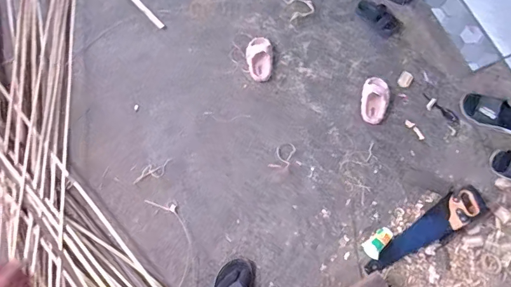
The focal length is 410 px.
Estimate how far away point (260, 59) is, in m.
1.582
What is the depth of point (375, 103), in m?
1.526
